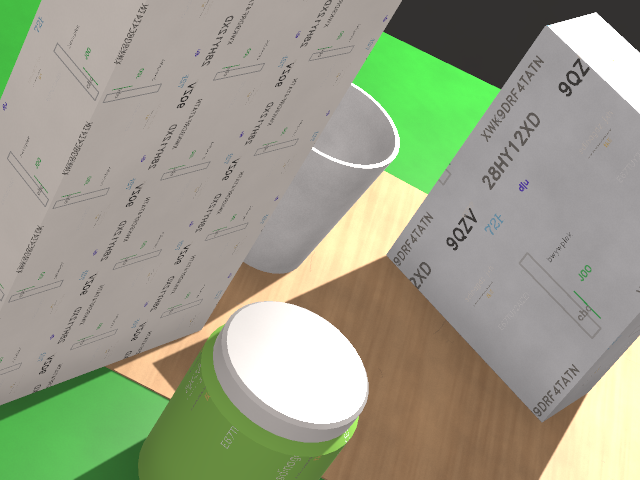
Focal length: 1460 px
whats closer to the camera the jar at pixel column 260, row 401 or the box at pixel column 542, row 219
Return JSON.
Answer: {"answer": "jar"}
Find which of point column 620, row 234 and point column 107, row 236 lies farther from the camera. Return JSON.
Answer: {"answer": "point column 620, row 234"}
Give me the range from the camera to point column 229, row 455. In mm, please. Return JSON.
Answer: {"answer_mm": 721}
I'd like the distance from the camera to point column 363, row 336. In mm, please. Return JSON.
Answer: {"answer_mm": 947}
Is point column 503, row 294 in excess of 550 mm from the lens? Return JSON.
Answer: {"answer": true}
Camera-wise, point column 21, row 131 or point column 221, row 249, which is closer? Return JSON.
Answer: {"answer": "point column 21, row 131"}
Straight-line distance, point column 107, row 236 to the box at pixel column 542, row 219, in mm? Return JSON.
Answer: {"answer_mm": 327}
